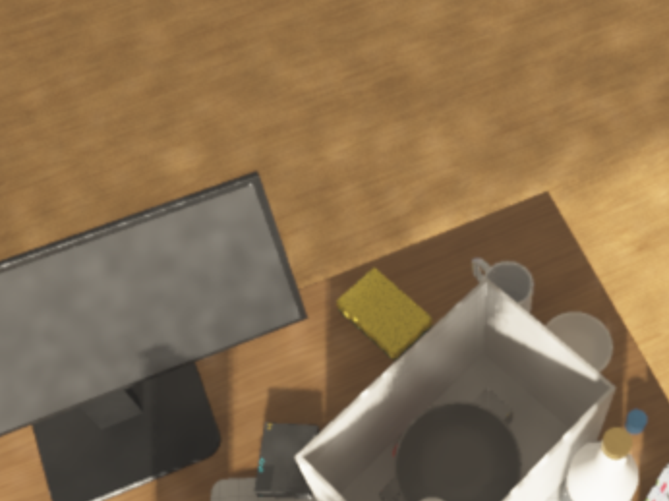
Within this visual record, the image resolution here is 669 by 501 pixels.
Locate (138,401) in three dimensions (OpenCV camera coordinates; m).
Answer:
(-0.253, 0.198, 1.379)

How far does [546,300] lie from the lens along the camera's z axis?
1.399 meters

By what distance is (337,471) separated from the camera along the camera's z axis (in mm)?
1232

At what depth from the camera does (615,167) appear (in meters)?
2.495

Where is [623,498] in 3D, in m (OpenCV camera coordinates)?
(0.312, 0.269, 1.066)

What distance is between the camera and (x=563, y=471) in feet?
4.000

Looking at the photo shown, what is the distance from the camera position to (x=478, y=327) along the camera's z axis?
1.275 metres

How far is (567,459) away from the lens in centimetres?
117.9

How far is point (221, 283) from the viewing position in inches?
45.48

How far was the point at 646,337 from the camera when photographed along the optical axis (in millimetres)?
2269

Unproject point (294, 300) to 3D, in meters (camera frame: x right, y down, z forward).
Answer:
(-0.047, 0.061, 1.250)

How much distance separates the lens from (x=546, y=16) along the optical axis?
2.746 meters
